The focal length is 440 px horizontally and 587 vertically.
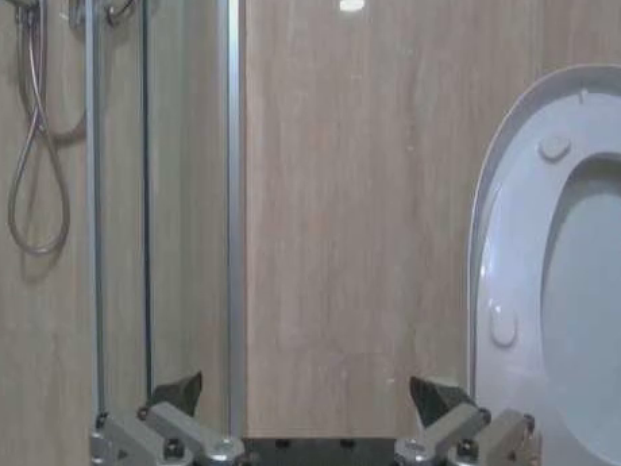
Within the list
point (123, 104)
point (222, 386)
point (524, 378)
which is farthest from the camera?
point (222, 386)

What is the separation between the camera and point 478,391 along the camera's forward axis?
56.5 centimetres

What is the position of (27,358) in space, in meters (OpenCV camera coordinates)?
(-0.670, 0.222, 0.994)

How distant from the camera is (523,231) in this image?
23.72 inches

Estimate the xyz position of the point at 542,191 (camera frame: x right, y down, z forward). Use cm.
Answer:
(31.5, -4.2, 61.3)

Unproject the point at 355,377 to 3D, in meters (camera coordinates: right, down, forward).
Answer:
(0.093, 0.231, 0.932)

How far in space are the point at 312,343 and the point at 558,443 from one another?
49.8 cm

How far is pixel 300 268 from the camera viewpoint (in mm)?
952

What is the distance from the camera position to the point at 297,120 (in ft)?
3.141

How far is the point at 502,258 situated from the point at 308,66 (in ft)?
1.748

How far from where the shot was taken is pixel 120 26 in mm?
646

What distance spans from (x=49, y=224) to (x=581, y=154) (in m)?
1.054

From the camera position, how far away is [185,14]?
81.7cm

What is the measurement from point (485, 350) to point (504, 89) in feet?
1.630

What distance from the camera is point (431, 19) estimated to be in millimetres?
921

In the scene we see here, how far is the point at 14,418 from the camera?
994 mm

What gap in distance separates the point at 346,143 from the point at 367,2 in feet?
0.743

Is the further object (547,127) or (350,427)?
(350,427)

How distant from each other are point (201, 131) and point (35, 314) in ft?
1.755

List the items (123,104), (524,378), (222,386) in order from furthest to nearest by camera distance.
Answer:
(222,386) → (123,104) → (524,378)

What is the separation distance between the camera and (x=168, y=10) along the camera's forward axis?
0.748m

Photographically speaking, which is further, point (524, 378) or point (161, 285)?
point (161, 285)

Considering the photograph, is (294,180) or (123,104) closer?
(123,104)
